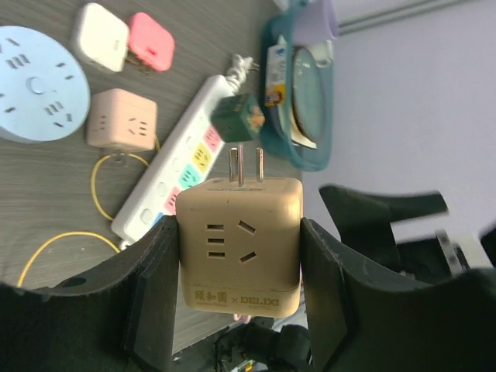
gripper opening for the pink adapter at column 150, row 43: 0.066 meters
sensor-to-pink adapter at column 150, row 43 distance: 0.395 meters
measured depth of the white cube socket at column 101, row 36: 0.339 meters
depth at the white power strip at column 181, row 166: 0.419 meters
